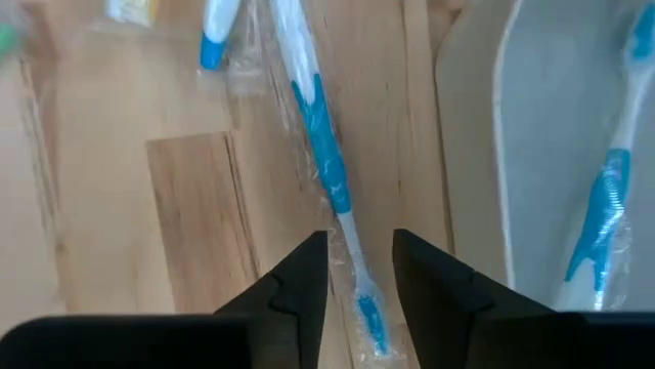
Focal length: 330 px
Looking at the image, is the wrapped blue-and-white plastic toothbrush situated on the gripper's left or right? For the wrapped blue-and-white plastic toothbrush, it's left.
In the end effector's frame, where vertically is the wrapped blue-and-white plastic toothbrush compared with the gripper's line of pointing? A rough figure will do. 15 millimeters up in the tool frame.
